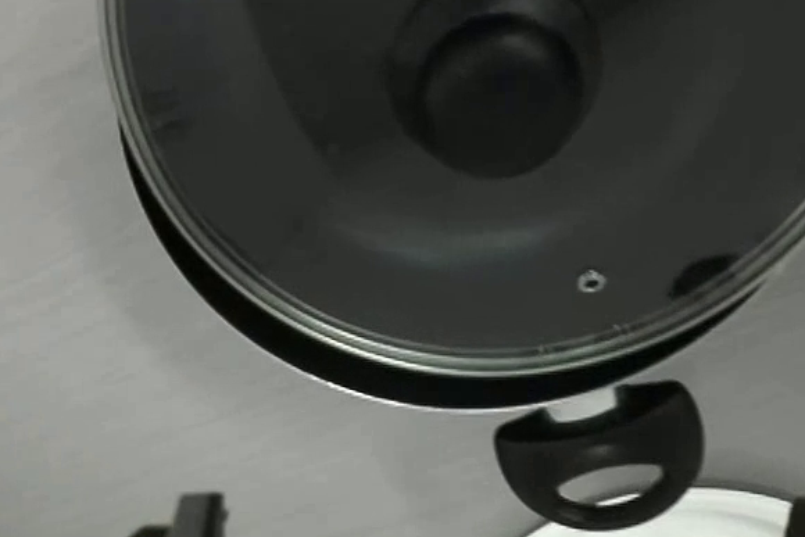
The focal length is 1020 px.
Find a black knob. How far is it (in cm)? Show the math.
Location: (500, 99)
Edge pixels: (462, 171), (535, 25)
Apparent span = √((535 − 462)² + (171 − 25)²) = 163 px
Physical span ≈ 4.3 cm
Depth = focal length × physical span ÷ apparent span = 1020 × 4.3 ÷ 163 = 26.9 cm
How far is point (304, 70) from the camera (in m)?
0.33
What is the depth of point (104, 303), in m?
0.55
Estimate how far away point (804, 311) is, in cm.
49.7
